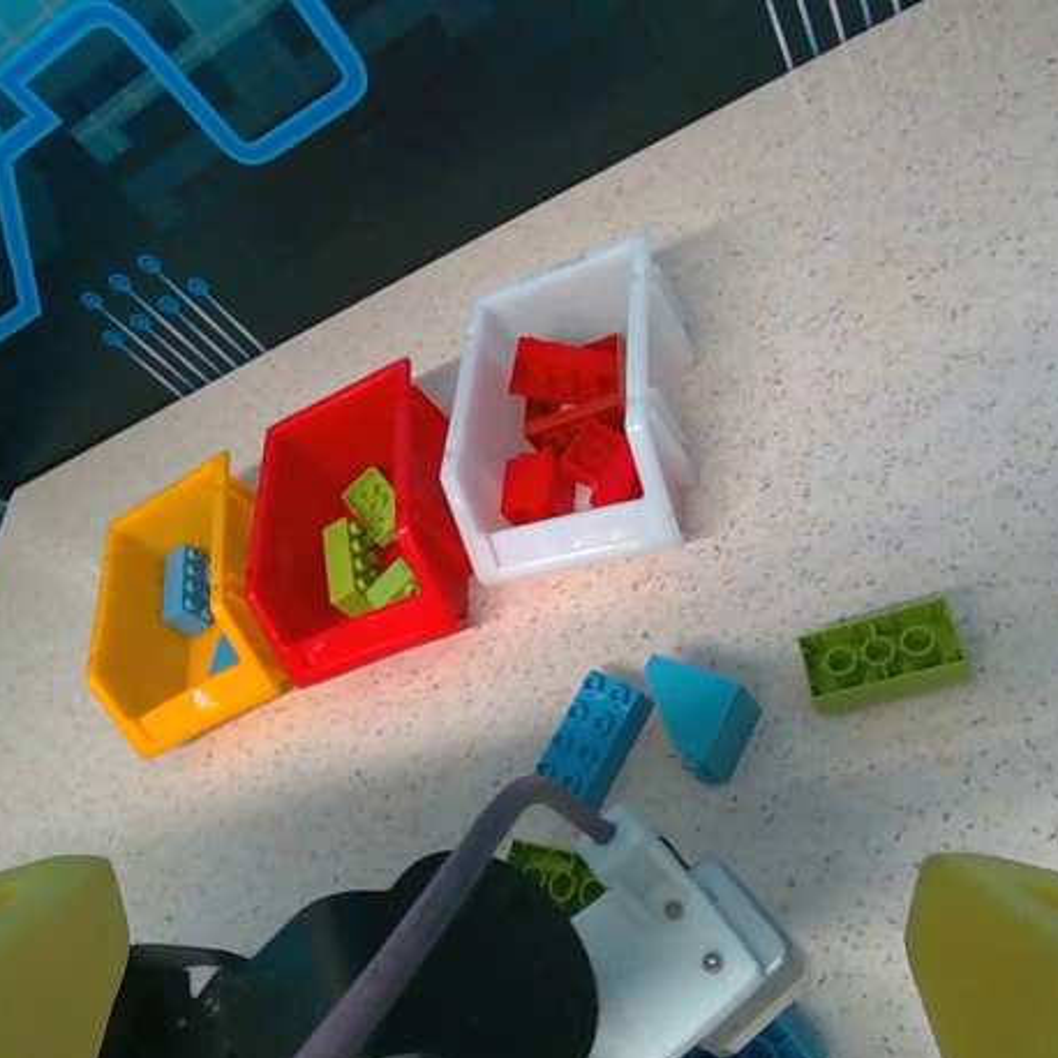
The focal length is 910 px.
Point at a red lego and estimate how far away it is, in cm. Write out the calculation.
Position in the image: (534, 486)
Endpoints: (502, 493), (570, 478)
Apparent size = √((570 - 502)² + (493 - 478)²) = 70 px
Physical size ≈ 4.0 cm
Depth = focal length · physical size / apparent size = 910 · 4.0 / 70 = 52.0 cm
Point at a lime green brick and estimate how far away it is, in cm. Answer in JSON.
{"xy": [349, 555], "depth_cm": 57.7}
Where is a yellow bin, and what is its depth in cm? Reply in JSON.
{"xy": [155, 687], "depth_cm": 62.7}
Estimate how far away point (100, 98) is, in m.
0.655
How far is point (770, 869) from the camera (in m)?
0.382
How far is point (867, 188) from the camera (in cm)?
54.5
